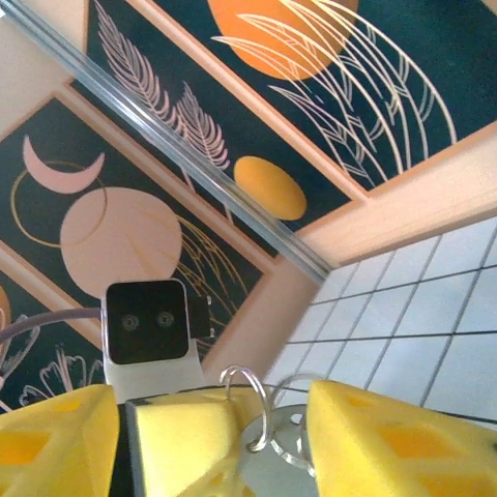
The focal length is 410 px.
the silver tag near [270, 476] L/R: right
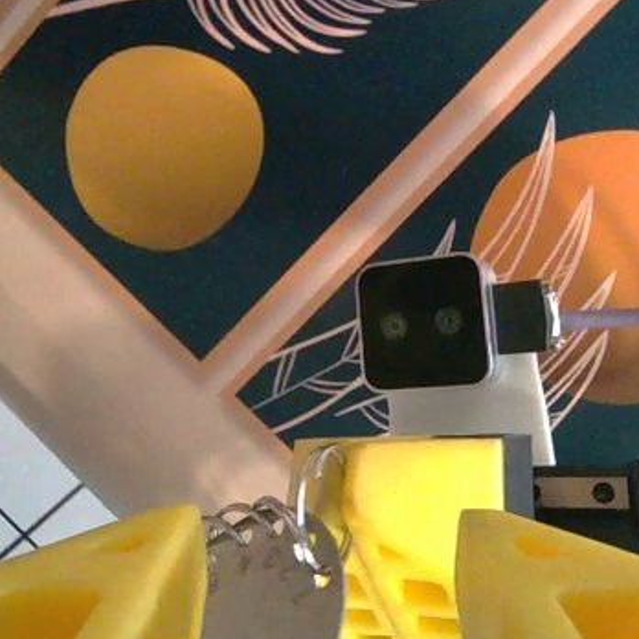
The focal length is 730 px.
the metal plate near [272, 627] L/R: left
